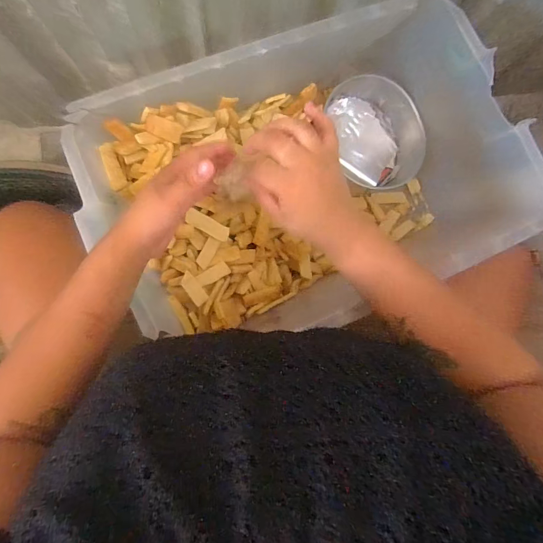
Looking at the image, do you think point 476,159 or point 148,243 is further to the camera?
point 476,159

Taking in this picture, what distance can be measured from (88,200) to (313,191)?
0.786 feet

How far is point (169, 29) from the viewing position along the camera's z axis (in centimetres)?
46.7

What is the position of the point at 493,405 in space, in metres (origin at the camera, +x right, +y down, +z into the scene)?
(0.153, 0.089, 0.289)

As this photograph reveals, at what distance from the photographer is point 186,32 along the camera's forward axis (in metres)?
0.484

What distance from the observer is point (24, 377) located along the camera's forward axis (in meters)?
0.283

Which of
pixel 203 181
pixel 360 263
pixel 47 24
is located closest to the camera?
pixel 203 181

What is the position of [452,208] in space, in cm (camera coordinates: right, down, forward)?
(26.9, -10.2, 57.5)

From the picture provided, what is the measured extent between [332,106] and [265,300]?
30.5 centimetres

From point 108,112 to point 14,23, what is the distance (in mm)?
216

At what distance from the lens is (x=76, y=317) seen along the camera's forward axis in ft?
0.976

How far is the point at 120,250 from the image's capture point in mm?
301

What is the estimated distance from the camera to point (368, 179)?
0.541m

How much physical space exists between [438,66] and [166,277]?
0.436 metres

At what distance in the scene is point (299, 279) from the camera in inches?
21.13

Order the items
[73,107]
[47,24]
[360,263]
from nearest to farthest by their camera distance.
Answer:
1. [360,263]
2. [73,107]
3. [47,24]

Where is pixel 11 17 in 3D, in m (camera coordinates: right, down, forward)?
(-0.339, -0.332, 0.409)

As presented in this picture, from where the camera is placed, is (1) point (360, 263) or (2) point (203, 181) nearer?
(2) point (203, 181)

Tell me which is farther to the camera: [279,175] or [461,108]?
[461,108]

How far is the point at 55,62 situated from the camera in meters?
0.519

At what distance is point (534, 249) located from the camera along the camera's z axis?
0.475 metres

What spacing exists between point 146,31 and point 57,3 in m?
0.112

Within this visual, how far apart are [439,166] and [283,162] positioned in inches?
14.44
